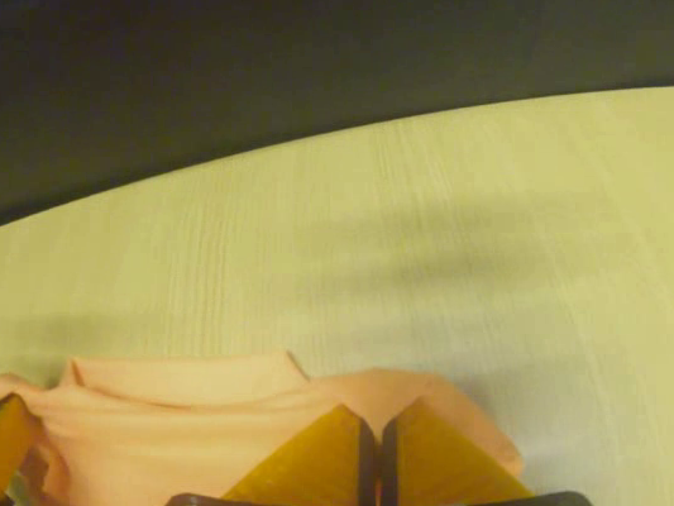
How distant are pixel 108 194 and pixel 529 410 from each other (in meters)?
0.39

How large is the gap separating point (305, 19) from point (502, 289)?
0.23 meters

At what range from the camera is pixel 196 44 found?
0.757ft

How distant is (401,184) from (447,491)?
24.6 centimetres

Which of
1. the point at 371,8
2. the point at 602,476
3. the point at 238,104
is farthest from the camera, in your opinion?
the point at 238,104

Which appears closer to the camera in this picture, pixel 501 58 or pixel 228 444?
pixel 228 444

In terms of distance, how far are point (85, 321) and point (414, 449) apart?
282 millimetres

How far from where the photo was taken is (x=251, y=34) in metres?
0.23

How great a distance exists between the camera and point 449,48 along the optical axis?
0.835 ft

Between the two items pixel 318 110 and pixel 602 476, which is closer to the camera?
pixel 602 476

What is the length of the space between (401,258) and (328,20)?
7.18 inches

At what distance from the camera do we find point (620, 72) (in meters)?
0.27

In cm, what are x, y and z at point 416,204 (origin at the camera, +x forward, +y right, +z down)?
(28.6, 5.6, -3.9)

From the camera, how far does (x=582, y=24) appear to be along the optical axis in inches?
8.85

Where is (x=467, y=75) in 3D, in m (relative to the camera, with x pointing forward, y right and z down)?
(0.280, 0.097, -0.154)

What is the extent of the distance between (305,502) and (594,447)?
17.7 cm

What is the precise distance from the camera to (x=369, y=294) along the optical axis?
0.26 metres

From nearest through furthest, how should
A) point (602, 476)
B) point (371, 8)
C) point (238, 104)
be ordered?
point (602, 476)
point (371, 8)
point (238, 104)

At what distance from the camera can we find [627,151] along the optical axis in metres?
0.27

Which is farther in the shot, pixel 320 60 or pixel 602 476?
pixel 320 60

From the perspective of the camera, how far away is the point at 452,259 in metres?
0.26

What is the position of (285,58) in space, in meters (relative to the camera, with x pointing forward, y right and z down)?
(0.254, -0.037, -0.149)

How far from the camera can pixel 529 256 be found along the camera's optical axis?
0.25 m
